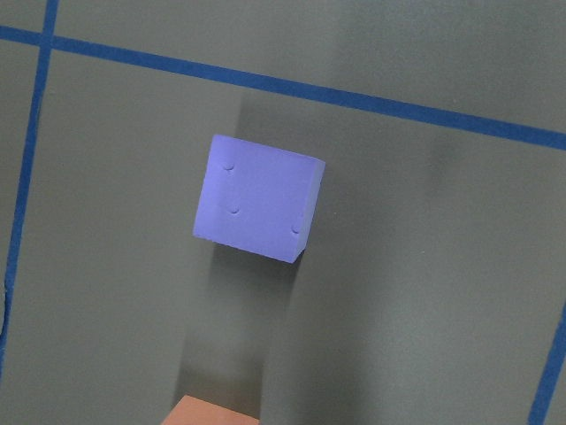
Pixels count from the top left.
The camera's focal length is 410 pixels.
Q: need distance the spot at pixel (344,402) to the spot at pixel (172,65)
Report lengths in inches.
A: That's roughly 10.6in.
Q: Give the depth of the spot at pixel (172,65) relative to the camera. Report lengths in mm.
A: Estimated at 293mm.
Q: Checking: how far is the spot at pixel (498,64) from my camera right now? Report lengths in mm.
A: 254mm from the camera.
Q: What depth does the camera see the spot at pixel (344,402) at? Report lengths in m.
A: Somewhere near 0.289m.
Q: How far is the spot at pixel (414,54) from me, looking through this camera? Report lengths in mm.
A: The spot at pixel (414,54) sits about 263mm away.
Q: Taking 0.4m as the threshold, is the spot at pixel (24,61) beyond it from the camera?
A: no
